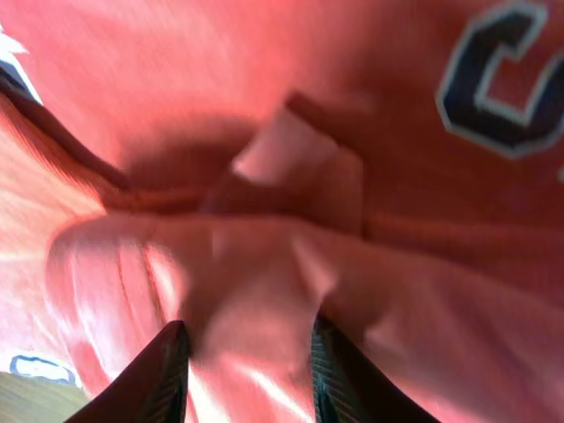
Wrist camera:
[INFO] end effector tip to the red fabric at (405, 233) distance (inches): 2.1
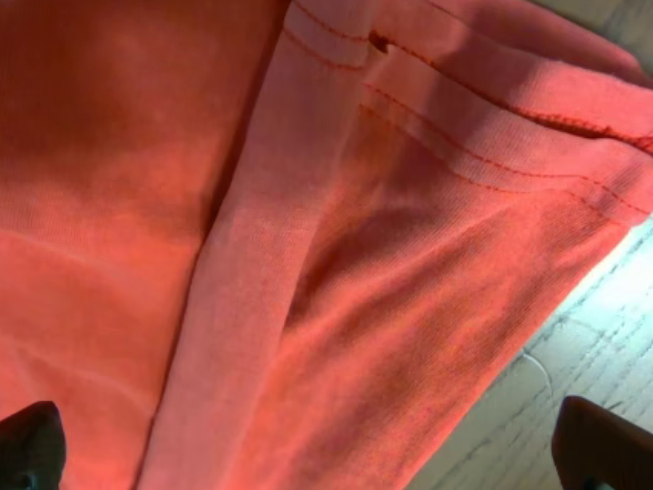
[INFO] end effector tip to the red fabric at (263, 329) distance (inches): 2.9
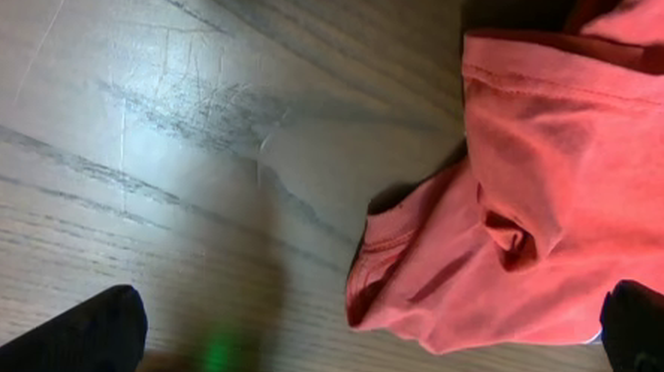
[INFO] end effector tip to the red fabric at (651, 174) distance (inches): 7.4
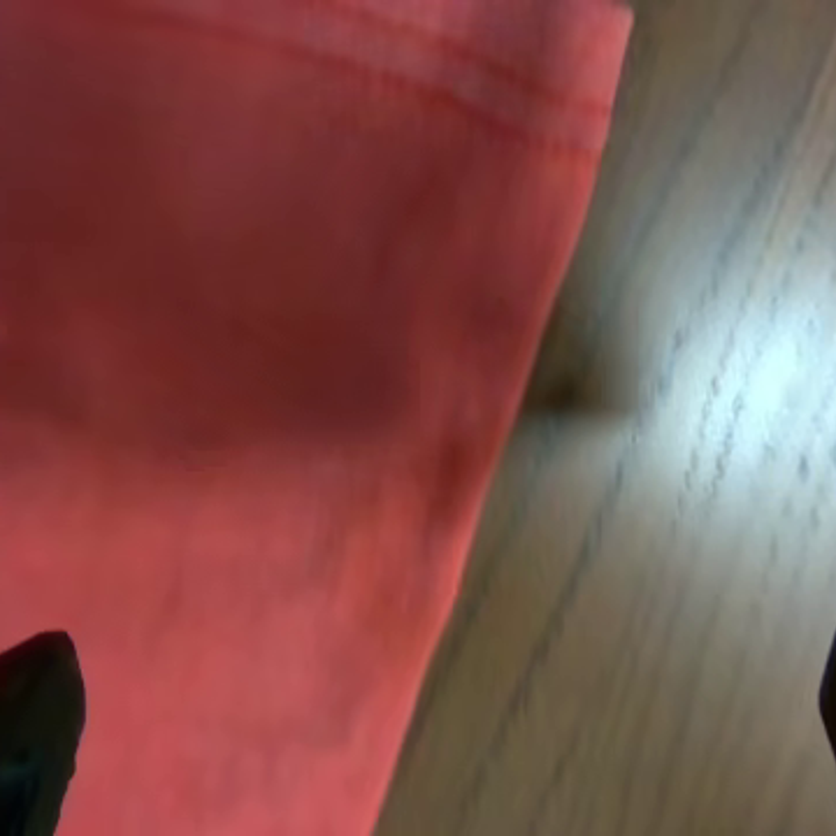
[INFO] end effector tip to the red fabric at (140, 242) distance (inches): 3.1
